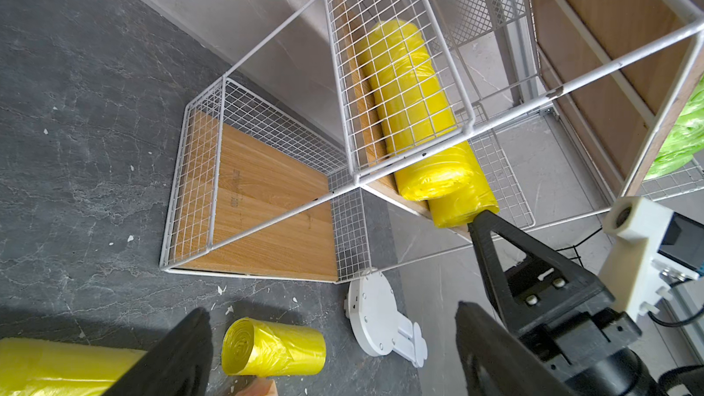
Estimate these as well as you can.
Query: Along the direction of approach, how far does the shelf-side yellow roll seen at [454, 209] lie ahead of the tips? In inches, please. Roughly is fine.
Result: Roughly 5 in
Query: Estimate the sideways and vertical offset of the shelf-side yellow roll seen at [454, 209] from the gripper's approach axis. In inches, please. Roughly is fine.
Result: Right 4 in, then down 2 in
